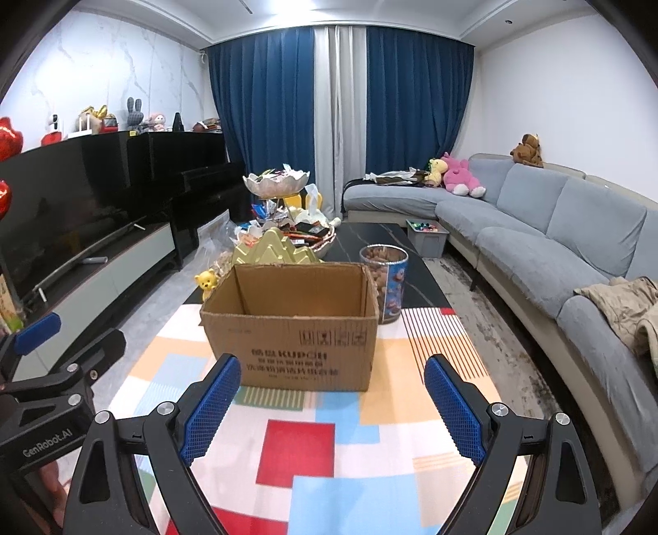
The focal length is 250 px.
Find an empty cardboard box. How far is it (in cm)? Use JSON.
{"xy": [292, 325], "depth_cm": 29.7}
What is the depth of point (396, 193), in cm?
190.9
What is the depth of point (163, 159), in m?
1.472
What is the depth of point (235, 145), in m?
2.406
